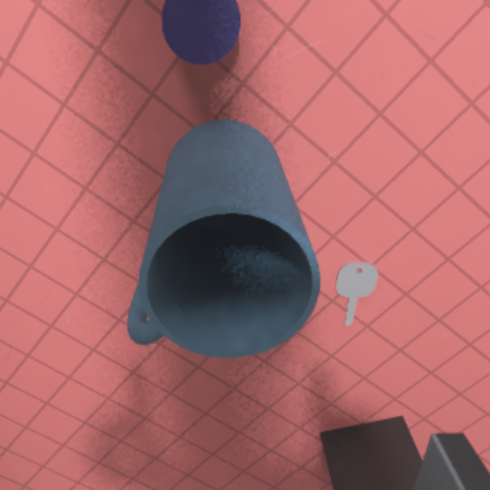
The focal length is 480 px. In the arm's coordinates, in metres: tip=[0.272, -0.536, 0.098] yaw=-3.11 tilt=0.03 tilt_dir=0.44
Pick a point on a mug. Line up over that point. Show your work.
Mug: at (225, 257)
Going straight down, the gripper lands at: (209, 188)
Offset right in the picture ≈ 0.008 m
Offset up in the picture ≈ -0.025 m
Picture right, in the arm's axes = (cos(yaw), sin(yaw)) = (cos(-3.11), sin(-3.11)) = (-1.000, -0.032)
Picture up, in the arm's axes = (-sin(yaw), cos(yaw)) = (0.032, -1.000)
Move = offset right × picture right + offset up × picture up = 0.008 × (-1.000, -0.032) + (-0.025) × (0.032, -1.000) = (-0.009, 0.025) m
New position = tip + move = (0.272, -0.536) + (-0.009, 0.025) = (0.263, -0.511) m
Length of the move = √((-0.009)² + 0.025²) = 0.027 m
Lined up already (within 0.02 m)? 0.027 ≥ 0.02, so no
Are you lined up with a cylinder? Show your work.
Cylinder: at (200, 28)
Going straight down, the gripper lands at: (209, 188)
Offset right in the picture ≈ -0.003 m
Offset up in the picture ≈ 0.084 m
Picture right, in the arm's axes = (cos(yaw), sin(yaw)) = (cos(-3.11), sin(-3.11)) = (-1.000, -0.032)
Picture up, in the arm's axes = (-sin(yaw), cos(yaw)) = (0.032, -1.000)
Move = offset right × picture right + offset up × picture up = -0.003 × (-1.000, -0.032) + 0.084 × (0.032, -1.000) = (0.006, -0.084) m
New position = tip + move = (0.272, -0.536) + (0.006, -0.084) = (0.278, -0.620) m
Length of the move = √(0.006² + (-0.084)²) = 0.084 m
Lined up (within 0.02 m)? 0.084 ≥ 0.02, so no
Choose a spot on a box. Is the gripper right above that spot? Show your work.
Box: at (373, 470)
Going straight down, the gripper lands at: (209, 188)
Offset right in the picture ≈ 0.114 m
Offset up in the picture ≈ -0.197 m
Picture right, in the arm's axes = (cos(yaw), sin(yaw)) = (cos(-3.11), sin(-3.11)) = (-1.000, -0.032)
Picture up, in the arm's axes = (-sin(yaw), cos(yaw)) = (0.032, -1.000)
Move = offset right × picture right + offset up × picture up = 0.114 × (-1.000, -0.032) + (-0.197) × (0.032, -1.000) = (-0.120, 0.193) m
New position = tip + move = (0.272, -0.536) + (-0.120, 0.193) = (0.152, -0.343) m
Length of the move = √((-0.120)² + 0.193²) = 0.227 m
Lined up (within 0.02 m)? 0.227 ≥ 0.02, so no
